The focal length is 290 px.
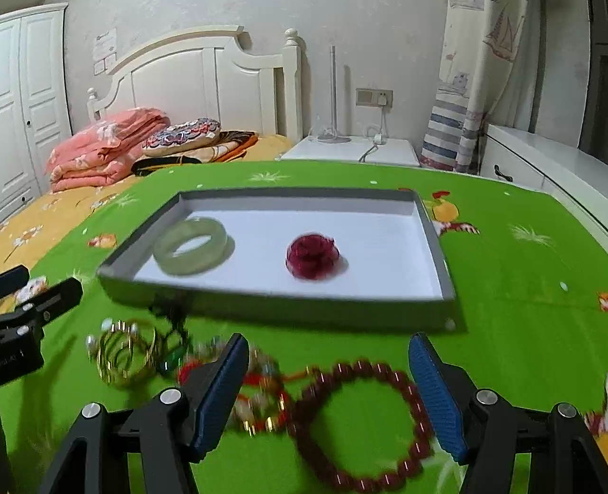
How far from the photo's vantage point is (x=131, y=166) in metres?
1.20

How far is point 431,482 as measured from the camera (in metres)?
0.10

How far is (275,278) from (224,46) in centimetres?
147.3

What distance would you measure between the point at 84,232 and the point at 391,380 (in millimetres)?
456

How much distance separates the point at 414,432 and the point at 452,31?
1.24 metres

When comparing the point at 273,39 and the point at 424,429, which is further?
the point at 273,39

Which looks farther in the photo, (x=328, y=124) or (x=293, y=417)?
(x=328, y=124)

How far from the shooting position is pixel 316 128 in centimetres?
138.5

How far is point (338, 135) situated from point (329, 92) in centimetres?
22.7

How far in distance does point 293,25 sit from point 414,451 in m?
1.55

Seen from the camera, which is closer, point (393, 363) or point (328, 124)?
point (393, 363)

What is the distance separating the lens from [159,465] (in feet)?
0.15

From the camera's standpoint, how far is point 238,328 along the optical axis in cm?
20.1

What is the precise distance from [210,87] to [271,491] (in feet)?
5.40

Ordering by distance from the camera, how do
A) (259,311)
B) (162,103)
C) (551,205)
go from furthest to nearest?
1. (162,103)
2. (551,205)
3. (259,311)

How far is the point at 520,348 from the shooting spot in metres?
0.16

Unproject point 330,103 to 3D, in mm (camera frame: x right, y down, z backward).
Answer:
(117, -697, -1300)

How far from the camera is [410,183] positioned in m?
0.41

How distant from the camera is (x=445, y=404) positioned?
6.8 cm

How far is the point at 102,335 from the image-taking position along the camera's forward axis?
189 mm

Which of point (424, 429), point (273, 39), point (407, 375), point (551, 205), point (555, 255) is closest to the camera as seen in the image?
point (424, 429)

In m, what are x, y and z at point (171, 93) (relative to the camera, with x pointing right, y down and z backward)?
(-0.775, -0.885, -1.391)

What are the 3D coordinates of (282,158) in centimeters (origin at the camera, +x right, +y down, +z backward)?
(-8.6, -34.8, -111.4)
